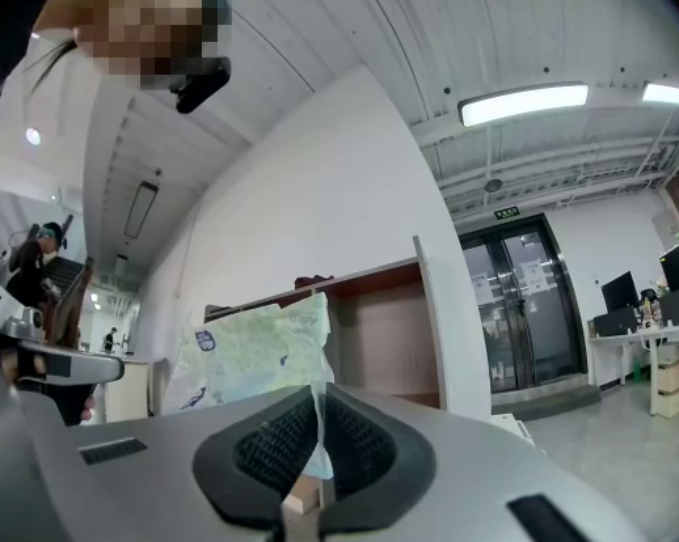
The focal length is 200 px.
Question: depth of the spot at (382,212)
(Unit: inches) Return JSON.
Answer: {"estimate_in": 27}

Question: Estimate the real-world distance between the spot at (189,122) and the spot at (363,422). (Unit: inches) Return JSON.
Answer: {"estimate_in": 95}

Question: How far is the spot at (420,211) located from the spot at (483,283), in inches? Return JSON.
Answer: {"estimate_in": 139}

Question: Compute the norm of the vector from the spot at (338,232) to the spot at (382,212). (Unit: inches) Return JSON.
Answer: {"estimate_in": 7}

